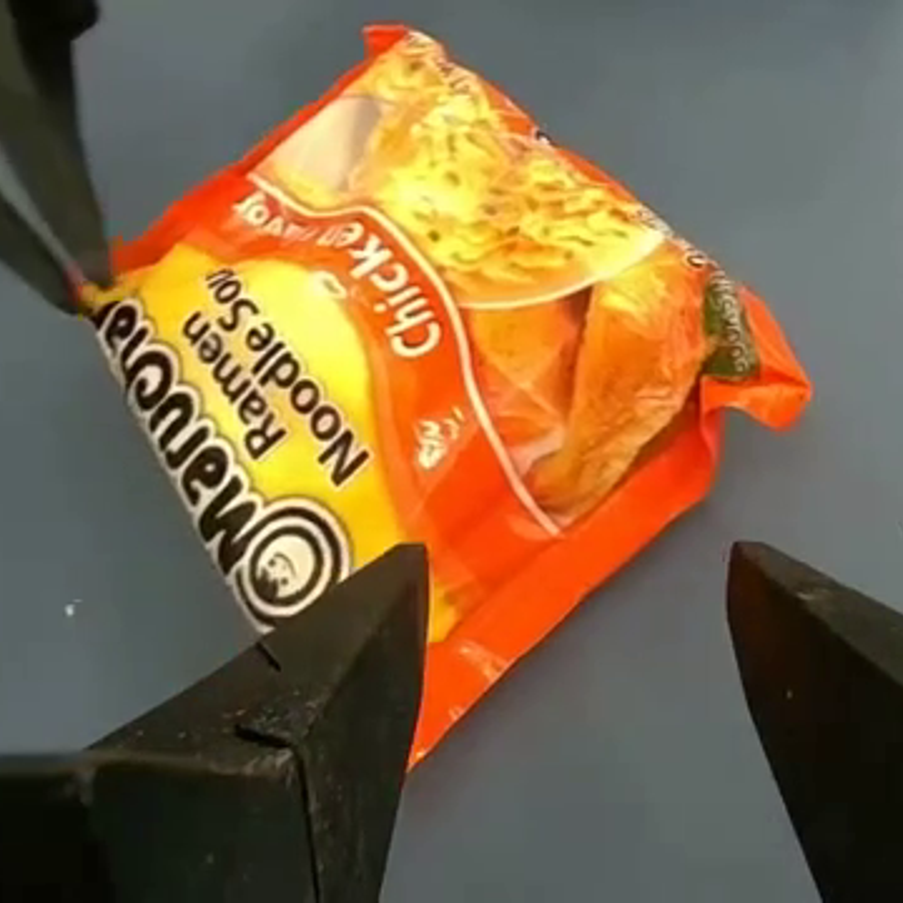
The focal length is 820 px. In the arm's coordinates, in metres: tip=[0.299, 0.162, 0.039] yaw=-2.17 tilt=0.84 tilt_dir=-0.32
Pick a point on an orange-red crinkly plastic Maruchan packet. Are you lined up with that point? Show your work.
Orange-red crinkly plastic Maruchan packet: pixel (415, 327)
Going straight down, the gripper lands at: (653, 656)
Offset right in the image ≈ -0.032 m
Offset up in the image ≈ 0.053 m
Image right, in the arm's axes = (cos(yaw), sin(yaw)) = (cos(-2.17), sin(-2.17)) = (-0.564, -0.826)
Image up, in the arm's axes = (-sin(yaw), cos(yaw)) = (0.826, -0.564)
Move = offset right × image right + offset up × image up = -0.032 × (-0.564, -0.826) + 0.053 × (0.826, -0.564) = (0.062, -0.003) m
Target = tip + move = (0.299, 0.162) + (0.062, -0.003) = (0.361, 0.159) m
Length of the move = √(0.062² + (-0.003)²) = 0.062 m
Lined up (within 0.02 m)? 0.062 ≥ 0.02, so no
